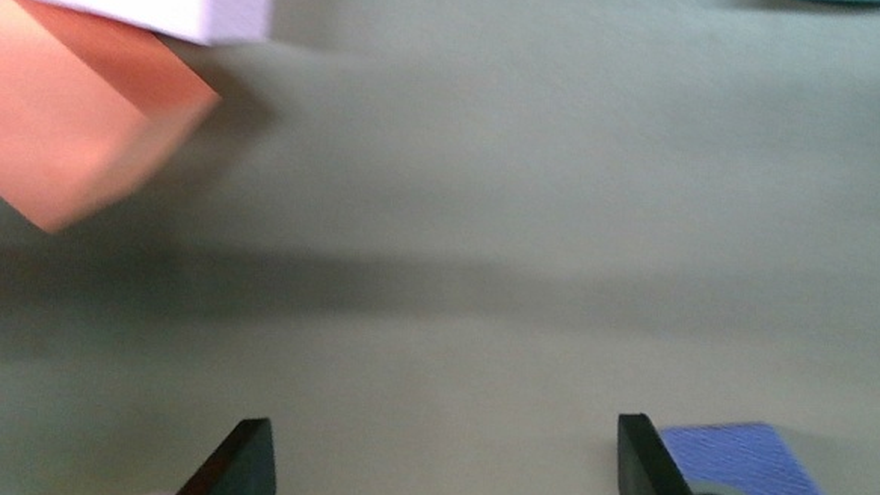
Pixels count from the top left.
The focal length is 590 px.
Input: in the cam frame, jaws up or down toward the orange cube at 98,101
a. up
b. down
Output: a.
Input: Say whether the orange cube at 98,101 is left of the gripper.
a. No
b. Yes
Output: b.
Input: How far is the orange cube at 98,101 from where the picture was taken?
a. 0.128 m
b. 0.185 m
Output: b.
